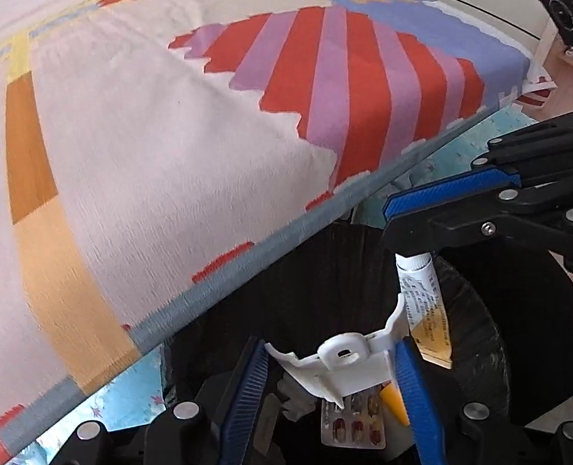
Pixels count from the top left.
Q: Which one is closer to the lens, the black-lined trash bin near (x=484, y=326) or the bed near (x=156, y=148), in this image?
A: the bed
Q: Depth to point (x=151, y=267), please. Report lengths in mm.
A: approx. 110 mm
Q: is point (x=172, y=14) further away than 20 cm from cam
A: yes
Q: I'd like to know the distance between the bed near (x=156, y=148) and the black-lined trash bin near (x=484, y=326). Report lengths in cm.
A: approx. 24.6 cm
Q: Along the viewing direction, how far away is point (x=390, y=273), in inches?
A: approx. 10.3 in
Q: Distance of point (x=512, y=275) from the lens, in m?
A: approx. 0.326 m
